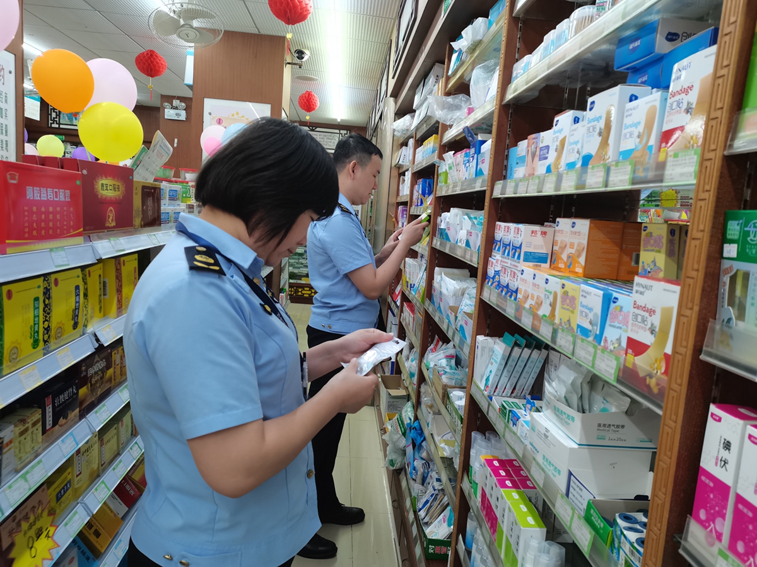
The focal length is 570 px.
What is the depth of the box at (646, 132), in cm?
85.0
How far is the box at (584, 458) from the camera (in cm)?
111.6
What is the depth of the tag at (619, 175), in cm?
86.8
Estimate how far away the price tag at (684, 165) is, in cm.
71.4
